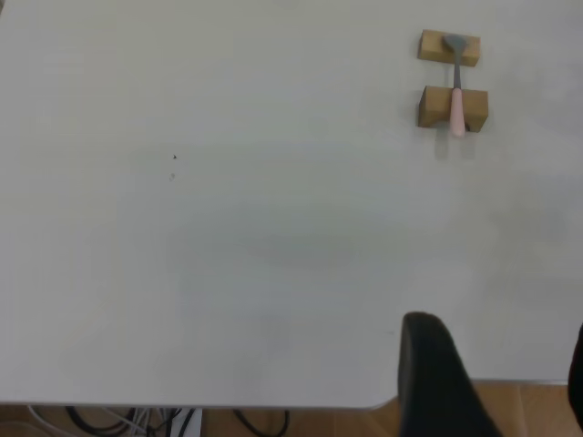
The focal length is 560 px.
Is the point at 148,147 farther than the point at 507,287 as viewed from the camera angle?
Yes

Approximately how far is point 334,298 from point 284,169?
0.461 ft

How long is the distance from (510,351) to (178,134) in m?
0.37

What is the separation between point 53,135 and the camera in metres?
0.57

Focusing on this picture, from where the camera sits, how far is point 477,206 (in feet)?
1.74

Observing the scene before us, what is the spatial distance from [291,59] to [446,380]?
559mm

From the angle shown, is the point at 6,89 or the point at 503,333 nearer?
the point at 503,333

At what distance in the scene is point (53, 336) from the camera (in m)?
0.48

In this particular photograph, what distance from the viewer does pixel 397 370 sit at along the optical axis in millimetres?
464

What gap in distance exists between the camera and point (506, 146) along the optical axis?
1.836ft

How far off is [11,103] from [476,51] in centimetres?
49.2

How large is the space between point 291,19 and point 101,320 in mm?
387

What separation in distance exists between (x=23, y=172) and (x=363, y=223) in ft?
1.09

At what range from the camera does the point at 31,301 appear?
491mm

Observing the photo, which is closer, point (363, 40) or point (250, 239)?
point (250, 239)

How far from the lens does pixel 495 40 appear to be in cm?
62.1

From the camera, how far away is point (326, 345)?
1.552 ft

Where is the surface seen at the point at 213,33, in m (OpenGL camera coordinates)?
(-0.094, 0.215, -0.628)

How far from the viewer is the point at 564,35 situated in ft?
2.04

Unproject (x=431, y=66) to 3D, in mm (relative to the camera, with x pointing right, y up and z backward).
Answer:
(144, 171, -606)

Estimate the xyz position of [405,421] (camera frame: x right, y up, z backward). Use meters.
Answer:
(0.016, -0.028, -0.081)

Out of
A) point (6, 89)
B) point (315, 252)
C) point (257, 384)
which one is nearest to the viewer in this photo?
point (257, 384)

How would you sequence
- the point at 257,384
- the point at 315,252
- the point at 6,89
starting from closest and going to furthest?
the point at 257,384 < the point at 315,252 < the point at 6,89
